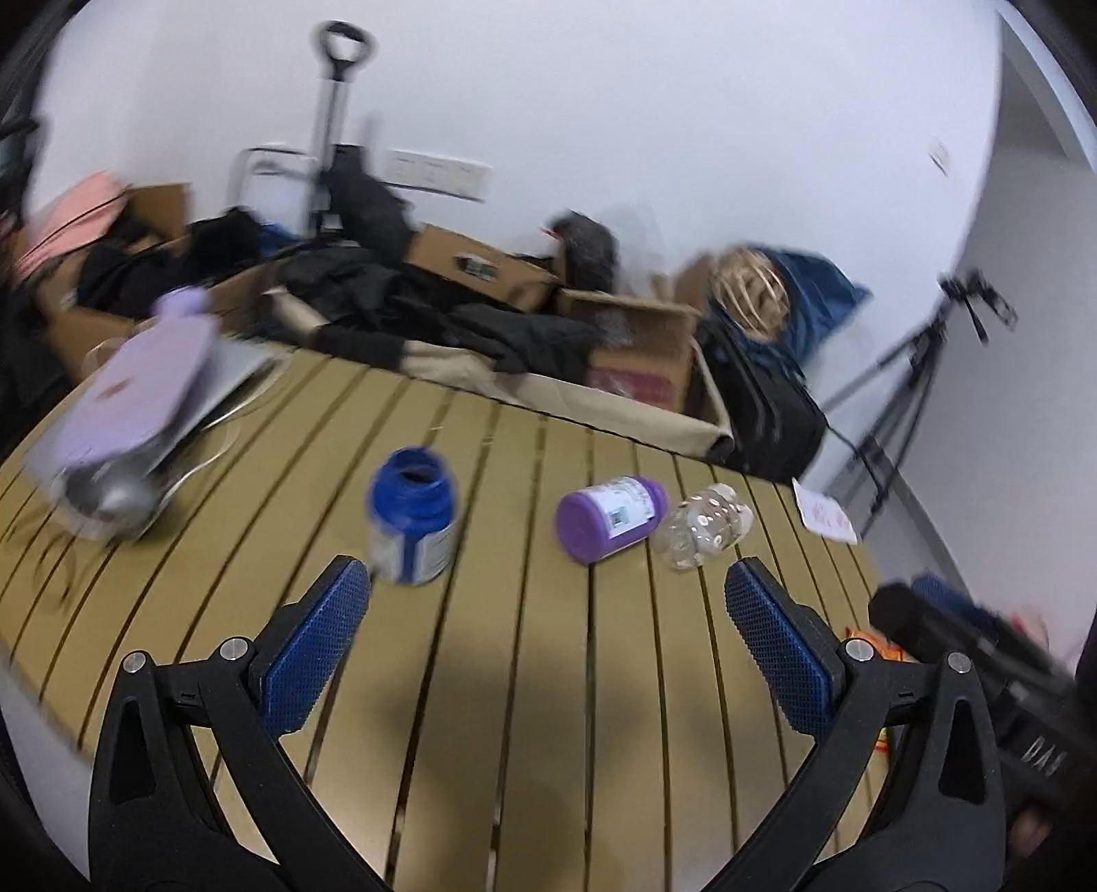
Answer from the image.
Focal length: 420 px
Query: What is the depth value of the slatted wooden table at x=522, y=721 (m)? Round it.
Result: 0.23 m
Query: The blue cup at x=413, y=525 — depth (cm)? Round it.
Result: 25 cm
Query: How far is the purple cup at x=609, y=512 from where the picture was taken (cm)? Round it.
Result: 33 cm
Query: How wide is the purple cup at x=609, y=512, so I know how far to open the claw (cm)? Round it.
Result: 6 cm
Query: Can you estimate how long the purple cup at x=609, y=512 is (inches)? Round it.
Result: 4 in
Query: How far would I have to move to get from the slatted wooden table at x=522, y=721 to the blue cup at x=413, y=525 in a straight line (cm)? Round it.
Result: 15 cm
